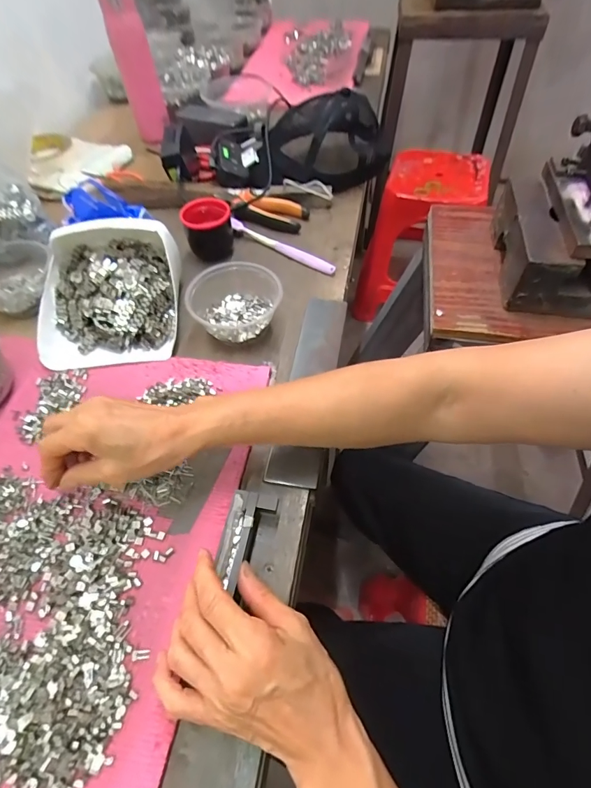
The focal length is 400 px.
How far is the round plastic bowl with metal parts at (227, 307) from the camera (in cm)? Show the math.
Edge pixels: (184, 299), (282, 299)
Real size across the line of sight: about 11.5 cm
Apparent size = 282 - 184 = 98 px
Depth = focal length * real size / apparent size = 400 * 11.5 / 98 = 46.9 cm
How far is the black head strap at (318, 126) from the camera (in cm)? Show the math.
Edge pixels: (269, 144), (384, 144)
Real size across the line of sight: about 18.7 cm
Apparent size = 384 - 269 = 115 px
Depth = focal length * real size / apparent size = 400 * 18.7 / 115 = 65.0 cm
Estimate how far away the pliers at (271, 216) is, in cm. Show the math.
Edge pixels: (232, 201), (308, 220)
Real size across the line of sight: about 11.9 cm
Apparent size = sqrt((308 - 232)^2 + (220 - 201)^2) = 78 px
Depth = focal length * real size / apparent size = 400 * 11.9 / 78 = 61.0 cm
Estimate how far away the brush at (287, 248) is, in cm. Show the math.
Edge pixels: (230, 222), (335, 272)
Real size across the line of sight: about 16.5 cm
Apparent size = sqrt((335 - 230)^2 + (272 - 222)^2) = 116 px
Depth = focal length * real size / apparent size = 400 * 16.5 / 116 = 56.9 cm
